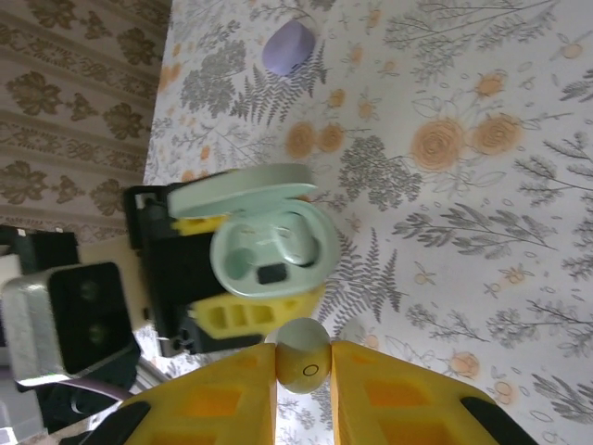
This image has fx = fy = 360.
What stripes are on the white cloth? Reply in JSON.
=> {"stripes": null, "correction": "The white cloth has a pattern of flowers and leaves, not stripes."}
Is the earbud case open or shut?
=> Open, lid raised
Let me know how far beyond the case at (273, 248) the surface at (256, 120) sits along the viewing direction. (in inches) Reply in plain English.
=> The surface at (256, 120) sits 10.9 in further back.
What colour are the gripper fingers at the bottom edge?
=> The gripper fingers at the bottom edge are yellow.
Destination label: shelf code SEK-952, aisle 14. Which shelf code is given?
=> The shelf code given is SEK-952.
